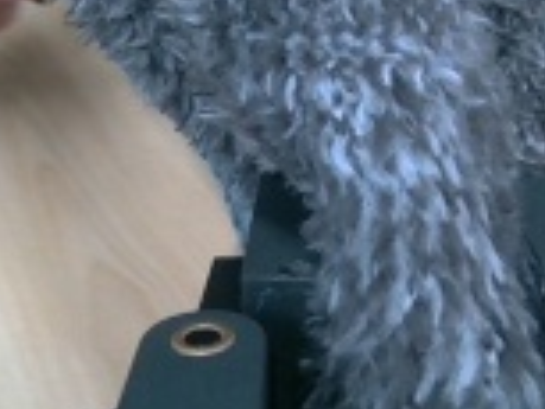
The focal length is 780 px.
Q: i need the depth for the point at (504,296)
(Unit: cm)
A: 7.4 centimeters
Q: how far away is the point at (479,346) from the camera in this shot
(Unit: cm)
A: 7.2 centimeters
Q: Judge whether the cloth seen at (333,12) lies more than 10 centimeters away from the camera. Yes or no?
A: no
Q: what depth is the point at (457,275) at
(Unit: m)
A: 0.073 meters
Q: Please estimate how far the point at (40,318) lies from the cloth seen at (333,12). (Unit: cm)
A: 22.7 centimeters
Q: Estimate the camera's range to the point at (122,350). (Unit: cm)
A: 26.7 centimeters
